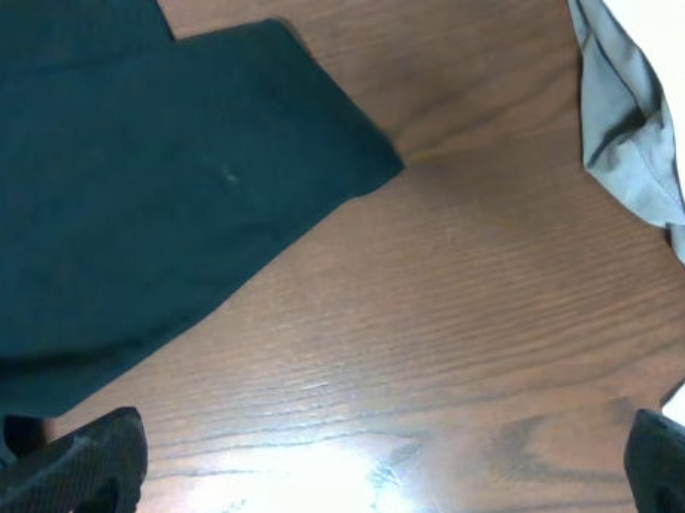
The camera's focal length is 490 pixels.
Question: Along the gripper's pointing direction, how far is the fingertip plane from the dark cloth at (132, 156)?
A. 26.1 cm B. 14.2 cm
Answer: A

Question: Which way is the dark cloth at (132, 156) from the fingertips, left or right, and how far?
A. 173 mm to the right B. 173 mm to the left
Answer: B

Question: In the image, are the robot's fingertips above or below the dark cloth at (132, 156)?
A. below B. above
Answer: A

